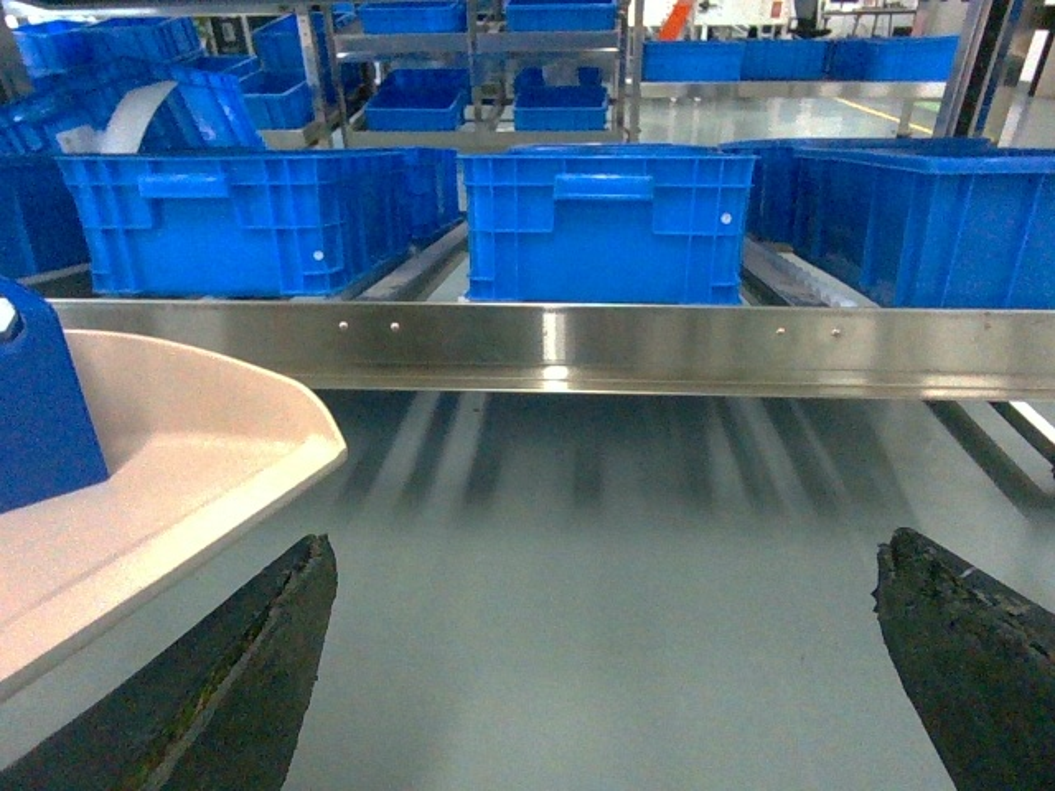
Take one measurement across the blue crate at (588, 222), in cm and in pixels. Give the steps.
True span ≈ 30.2 cm
Edges: (469, 221), (744, 225)
Span in the image = sqrt((744 - 469)^2 + (225 - 221)^2) = 275 px
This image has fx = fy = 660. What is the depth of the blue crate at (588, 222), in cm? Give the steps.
Depth = focal length * true span / span in the image = 660 * 30.2 / 275 = 72.5 cm
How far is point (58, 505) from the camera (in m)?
0.272
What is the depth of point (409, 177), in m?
1.120
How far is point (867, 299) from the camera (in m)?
0.826
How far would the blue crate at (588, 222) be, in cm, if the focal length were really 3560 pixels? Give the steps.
Depth = focal length * true span / span in the image = 3560 * 30.2 / 275 = 391.0 cm
